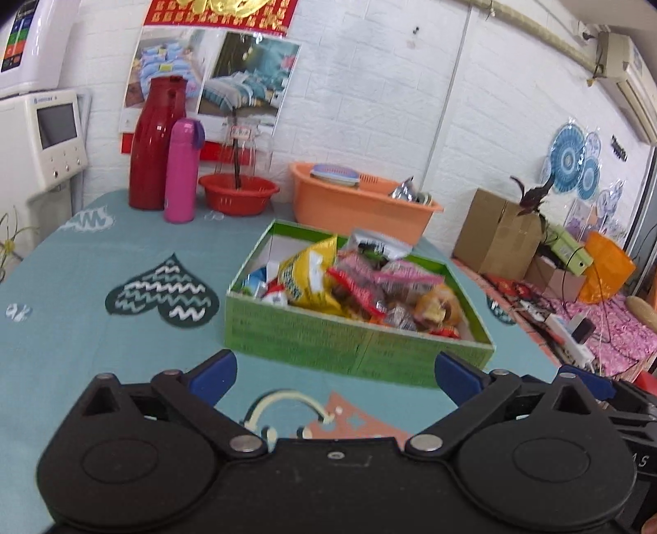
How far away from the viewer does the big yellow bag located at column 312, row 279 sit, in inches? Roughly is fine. 12
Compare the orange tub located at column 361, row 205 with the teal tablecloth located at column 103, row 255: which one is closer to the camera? teal tablecloth
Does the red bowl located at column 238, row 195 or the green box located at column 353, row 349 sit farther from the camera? red bowl
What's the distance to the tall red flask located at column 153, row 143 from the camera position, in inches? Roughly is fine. 19
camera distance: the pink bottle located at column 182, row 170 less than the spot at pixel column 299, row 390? no
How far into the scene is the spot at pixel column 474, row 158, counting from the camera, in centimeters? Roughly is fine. 84
